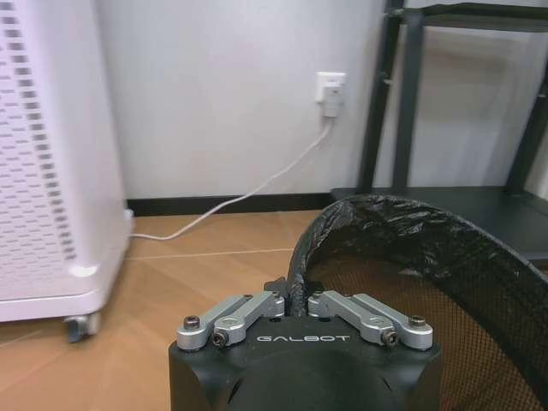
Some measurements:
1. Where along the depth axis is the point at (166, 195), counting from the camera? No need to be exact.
1035 mm
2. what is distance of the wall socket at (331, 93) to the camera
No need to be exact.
952 mm
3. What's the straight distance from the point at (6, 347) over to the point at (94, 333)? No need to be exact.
140 mm
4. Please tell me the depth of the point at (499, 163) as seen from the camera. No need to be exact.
1199 mm
